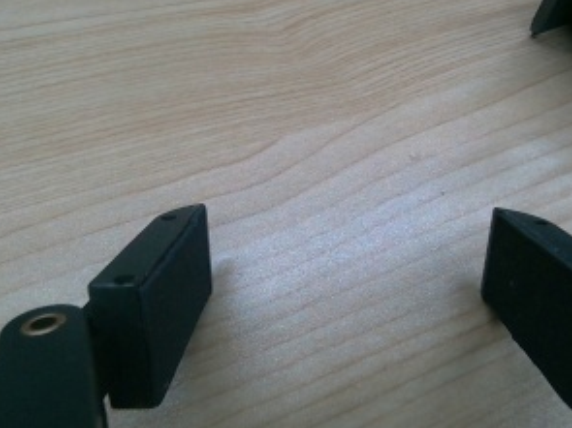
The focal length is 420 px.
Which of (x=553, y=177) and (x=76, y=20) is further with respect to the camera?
(x=76, y=20)

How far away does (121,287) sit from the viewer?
66 millimetres

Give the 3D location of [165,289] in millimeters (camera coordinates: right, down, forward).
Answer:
(-21, 13, 75)

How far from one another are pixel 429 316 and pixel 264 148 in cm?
6.8

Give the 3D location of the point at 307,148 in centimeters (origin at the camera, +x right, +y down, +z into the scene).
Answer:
(0.7, -2.0, 13.0)

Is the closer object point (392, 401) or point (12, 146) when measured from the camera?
point (392, 401)

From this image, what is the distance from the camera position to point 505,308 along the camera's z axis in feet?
0.278

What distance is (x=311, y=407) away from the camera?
0.315 feet

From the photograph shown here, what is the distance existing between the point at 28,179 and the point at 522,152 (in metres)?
0.150

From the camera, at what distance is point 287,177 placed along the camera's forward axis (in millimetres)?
125

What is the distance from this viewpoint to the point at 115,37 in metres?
0.155

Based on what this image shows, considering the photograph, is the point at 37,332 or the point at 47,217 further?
the point at 47,217

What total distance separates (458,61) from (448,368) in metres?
0.106

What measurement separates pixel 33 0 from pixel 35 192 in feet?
0.295

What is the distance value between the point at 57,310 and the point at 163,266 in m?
0.018

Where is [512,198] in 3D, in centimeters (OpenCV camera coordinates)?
(6.7, -0.5, 12.0)

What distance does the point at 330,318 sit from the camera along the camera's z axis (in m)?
0.105

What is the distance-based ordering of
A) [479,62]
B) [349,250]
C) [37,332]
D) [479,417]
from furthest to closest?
[479,62] > [349,250] > [479,417] > [37,332]

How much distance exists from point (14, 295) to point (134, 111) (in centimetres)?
6.4

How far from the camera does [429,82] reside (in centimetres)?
14.2

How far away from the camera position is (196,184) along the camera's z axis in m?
0.125

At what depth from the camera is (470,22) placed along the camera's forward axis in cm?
15.6

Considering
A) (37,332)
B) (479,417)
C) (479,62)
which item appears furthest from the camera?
(479,62)
